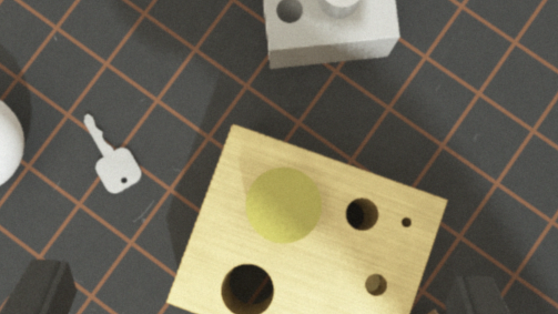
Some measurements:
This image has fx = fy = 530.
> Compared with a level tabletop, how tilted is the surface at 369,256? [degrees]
0
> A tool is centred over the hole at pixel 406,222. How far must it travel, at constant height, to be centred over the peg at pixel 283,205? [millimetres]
61
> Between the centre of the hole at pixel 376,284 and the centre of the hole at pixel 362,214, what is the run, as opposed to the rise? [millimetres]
35
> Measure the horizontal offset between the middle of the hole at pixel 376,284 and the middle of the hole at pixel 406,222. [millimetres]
34
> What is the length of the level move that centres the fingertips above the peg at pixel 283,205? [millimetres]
25
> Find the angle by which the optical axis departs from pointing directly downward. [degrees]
7
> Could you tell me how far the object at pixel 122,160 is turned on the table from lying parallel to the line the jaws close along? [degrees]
57
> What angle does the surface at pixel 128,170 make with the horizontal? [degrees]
0
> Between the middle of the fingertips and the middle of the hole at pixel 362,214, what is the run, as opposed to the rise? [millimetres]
50
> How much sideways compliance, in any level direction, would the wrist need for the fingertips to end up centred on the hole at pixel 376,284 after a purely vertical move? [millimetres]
53
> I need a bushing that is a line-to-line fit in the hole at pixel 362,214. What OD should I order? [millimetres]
16
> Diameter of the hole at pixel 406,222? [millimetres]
5
